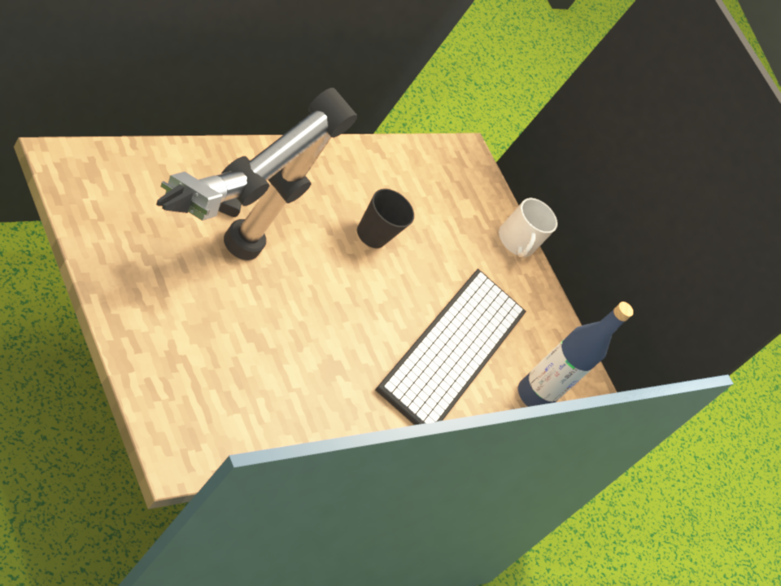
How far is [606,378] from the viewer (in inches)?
121.48

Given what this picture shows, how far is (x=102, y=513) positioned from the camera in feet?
10.004

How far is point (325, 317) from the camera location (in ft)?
9.178

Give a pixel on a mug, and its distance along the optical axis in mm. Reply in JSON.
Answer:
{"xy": [527, 227], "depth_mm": 3112}

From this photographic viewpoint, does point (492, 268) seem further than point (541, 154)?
No

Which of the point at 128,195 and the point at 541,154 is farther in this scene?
the point at 541,154

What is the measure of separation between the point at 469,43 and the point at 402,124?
51.2cm

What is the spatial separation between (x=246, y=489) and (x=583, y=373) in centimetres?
81.2

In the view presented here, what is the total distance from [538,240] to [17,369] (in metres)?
1.099

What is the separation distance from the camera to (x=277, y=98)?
3.360 meters

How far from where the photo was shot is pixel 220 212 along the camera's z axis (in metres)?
2.818

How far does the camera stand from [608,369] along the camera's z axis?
129.36 inches

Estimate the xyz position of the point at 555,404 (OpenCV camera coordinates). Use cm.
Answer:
(27.7, 18.8, 258.7)

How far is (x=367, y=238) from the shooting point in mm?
2947

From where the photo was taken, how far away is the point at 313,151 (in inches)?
101.25

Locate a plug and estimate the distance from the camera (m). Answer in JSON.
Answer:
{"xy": [230, 207], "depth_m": 2.806}

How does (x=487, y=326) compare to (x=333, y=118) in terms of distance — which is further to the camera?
(x=487, y=326)

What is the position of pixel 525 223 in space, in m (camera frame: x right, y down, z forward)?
(0.274, -0.141, 3.111)

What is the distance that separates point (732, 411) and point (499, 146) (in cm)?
98.7
